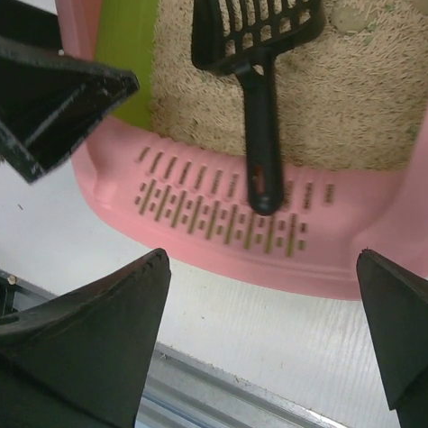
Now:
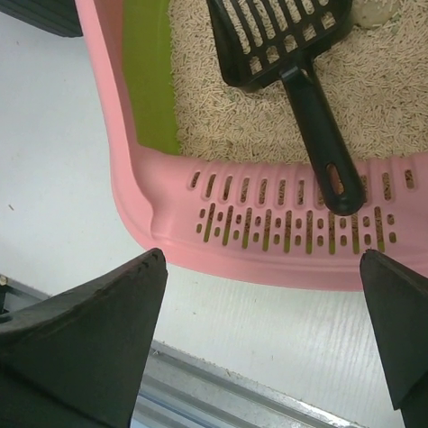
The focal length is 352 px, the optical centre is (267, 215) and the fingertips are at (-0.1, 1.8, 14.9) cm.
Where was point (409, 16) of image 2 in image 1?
[383, 29]
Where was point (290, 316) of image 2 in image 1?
[301, 324]
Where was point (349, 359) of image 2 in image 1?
[360, 369]
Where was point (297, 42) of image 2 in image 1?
[272, 34]
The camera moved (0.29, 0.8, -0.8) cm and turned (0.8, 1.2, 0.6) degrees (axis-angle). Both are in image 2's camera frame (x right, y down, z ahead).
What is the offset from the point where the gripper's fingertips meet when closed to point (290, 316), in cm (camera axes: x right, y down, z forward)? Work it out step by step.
Same point in image 1: (301, 324)
Lens distortion: small
Corrected for the turn = (301, 324) rotated by (-0.8, -1.2, -0.6) degrees = (295, 329)
Disparity in y = 329 − 316 = 13 px
Pixels from centre = 329 − 215 = 114 px
Depth = (focal length × move down − pixels from centre × move ahead) ÷ disparity = (352 × 0.8 − 114 × (-0.8)) ÷ 13 = (281.6 − (-91.2)) ÷ 13 = 372.8 ÷ 13 = 28.7 cm
Right of the camera = (x − centre x) × depth ÷ focal length = (290 − 267) × 28.7 ÷ 352 = 1.9 cm
Down from the camera = (y − centre y) × depth ÷ focal length = (316 − 215) × 28.7 ÷ 352 = 8.2 cm
Offset = (right, down, depth) − fingertips = (1.9, 8.2, 28.7) − (-0.1, 1.8, 14.9) = (2.0, 6.4, 13.8) cm
Between the fingers? no
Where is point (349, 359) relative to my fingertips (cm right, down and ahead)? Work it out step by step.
Same point in image 1: (360, 369)
Lens distortion: small
Corrected for the turn = (360, 369) rotated by (-0.8, -1.2, -0.6) degrees = (354, 373)
Disparity in y = 373 − 359 = 14 px
Pixels from centre = 373 − 215 = 158 px
Depth = (focal length × move down − pixels from centre × move ahead) ÷ disparity = (352 × 0.8 − 158 × (-0.8)) ÷ 14 = (281.6 − (-126.4)) ÷ 14 = 408 ÷ 14 = 29.1 cm
Right of the camera = (x − centre x) × depth ÷ focal length = (349 − 267) × 29.1 ÷ 352 = 6.8 cm
Down from the camera = (y − centre y) × depth ÷ focal length = (359 − 215) × 29.1 ÷ 352 = 11.9 cm
Offset = (right, down, depth) − fingertips = (6.8, 11.9, 29.1) − (-0.1, 1.8, 14.9) = (6.9, 10.1, 14.2) cm
Between the fingers? no
